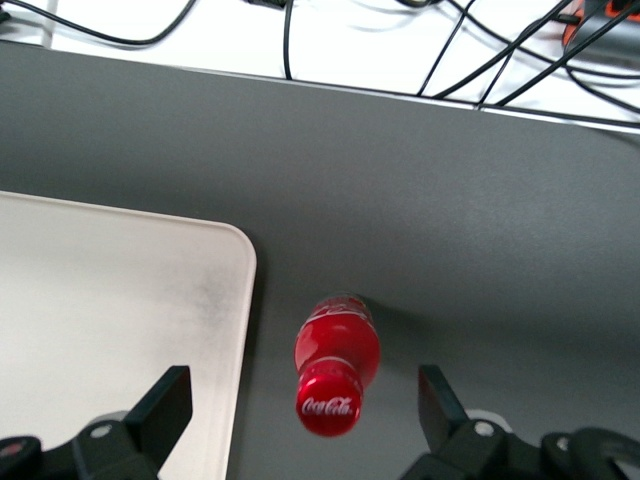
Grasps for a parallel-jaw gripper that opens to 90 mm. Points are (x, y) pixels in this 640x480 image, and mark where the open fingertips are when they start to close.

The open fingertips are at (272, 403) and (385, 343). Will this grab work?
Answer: Yes

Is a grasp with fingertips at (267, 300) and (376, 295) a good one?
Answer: No

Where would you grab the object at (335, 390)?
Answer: [[278, 373], [381, 384]]

